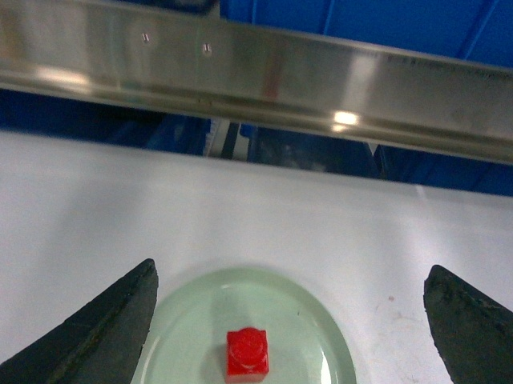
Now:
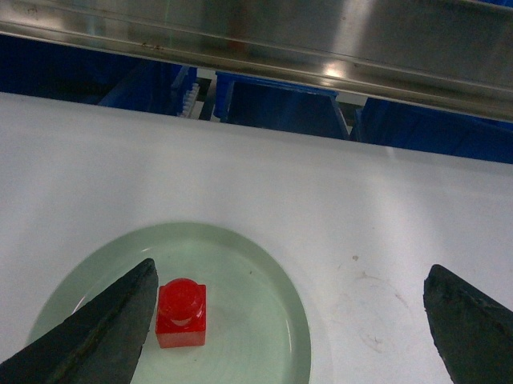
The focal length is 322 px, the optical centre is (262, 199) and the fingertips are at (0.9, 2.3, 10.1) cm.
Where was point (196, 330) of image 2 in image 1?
[260, 372]
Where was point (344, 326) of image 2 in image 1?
[383, 365]
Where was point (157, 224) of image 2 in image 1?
[213, 270]
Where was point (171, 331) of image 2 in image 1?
[240, 372]
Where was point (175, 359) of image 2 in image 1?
out of view
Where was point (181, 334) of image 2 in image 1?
[248, 375]
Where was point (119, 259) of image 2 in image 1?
[183, 303]
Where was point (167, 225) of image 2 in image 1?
[223, 271]
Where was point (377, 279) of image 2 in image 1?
[412, 320]
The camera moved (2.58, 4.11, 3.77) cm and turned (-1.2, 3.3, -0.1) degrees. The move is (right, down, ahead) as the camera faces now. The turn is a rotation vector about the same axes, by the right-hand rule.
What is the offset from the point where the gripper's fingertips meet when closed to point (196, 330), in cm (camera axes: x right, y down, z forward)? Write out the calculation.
Same point in image 1: (260, 372)
Lens distortion: small
Corrected for the turn = (260, 372) rotated by (1.2, -3.3, 0.1) degrees = (241, 364)
Disparity in x = 241 - 196 = 45 px
Pixels from centre = 241 - 262 = -21 px
Depth = (focal length * move right - pixels from centre * move ahead) / disparity = (322 * 2.58 - (-21) * 3.77) / 45 = (830.76 - (-79.17)) / 45 = 909.93 / 45 = 20.2 cm
Right of the camera = (x - centre x) * depth / focal length = (196 - 262) * 20.2 / 322 = -4.1 cm
Down from the camera = (y - centre y) * depth / focal length = (330 - 199) * 20.2 / 322 = 8.2 cm
Offset = (right, down, depth) - fingertips = (-4.1, 8.2, 20.2) - (0.9, 2.3, 10.1) = (-5.0, 5.9, 10.1) cm
Would closing now pinch that exact spot? no
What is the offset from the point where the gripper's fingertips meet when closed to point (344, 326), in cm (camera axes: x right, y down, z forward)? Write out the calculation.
Same point in image 1: (383, 365)
Lens distortion: small
Corrected for the turn = (383, 365) rotated by (1.2, -3.3, 0.1) degrees = (361, 354)
Disparity in y = 354 - 326 = 28 px
Pixels from centre = 354 - 199 = 155 px
Depth = (focal length * move down - pixels from centre * move ahead) / disparity = (322 * 4.11 - 155 * 3.77) / 28 = (1323.42 - 584.35) / 28 = 739.07 / 28 = 26.4 cm
Right of the camera = (x - centre x) * depth / focal length = (344 - 262) * 26.4 / 322 = 6.7 cm
Down from the camera = (y - centre y) * depth / focal length = (326 - 199) * 26.4 / 322 = 10.4 cm
Offset = (right, down, depth) - fingertips = (6.7, 10.4, 26.4) - (0.9, 2.3, 10.1) = (5.8, 8.1, 16.3) cm
Would closing now pinch that exact spot? no
